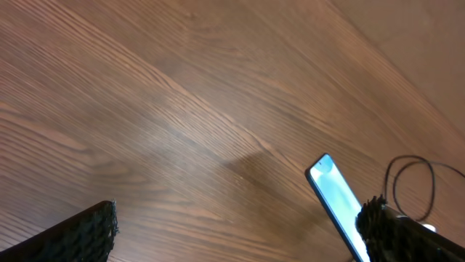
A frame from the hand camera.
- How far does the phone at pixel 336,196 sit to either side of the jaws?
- 13.1 centimeters to the right
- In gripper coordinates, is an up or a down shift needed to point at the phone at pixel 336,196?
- Down
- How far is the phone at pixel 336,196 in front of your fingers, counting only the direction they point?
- Approx. 16.0 centimeters
